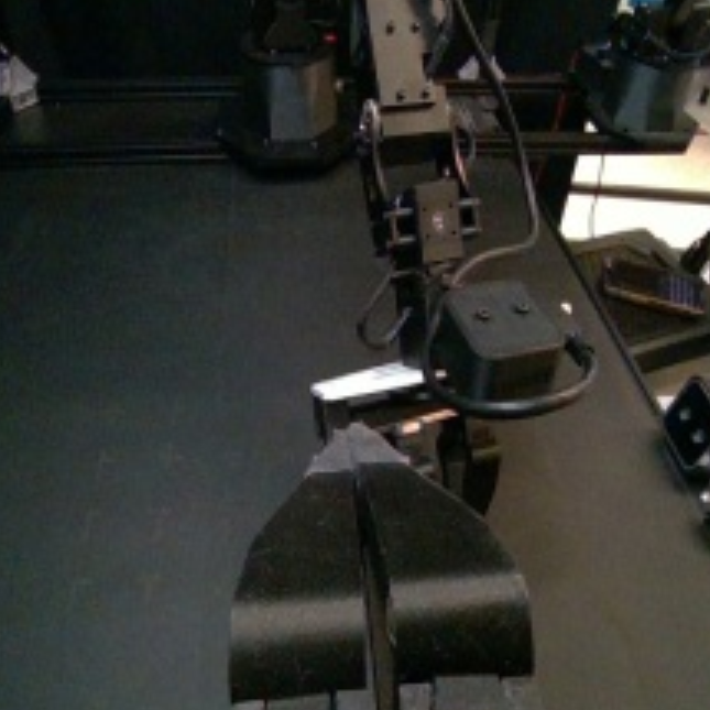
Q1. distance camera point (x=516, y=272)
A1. 59.0 centimeters

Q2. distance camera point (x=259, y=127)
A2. 71.2 centimeters

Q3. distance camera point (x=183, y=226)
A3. 60.9 centimeters

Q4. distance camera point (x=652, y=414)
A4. 47.2 centimeters

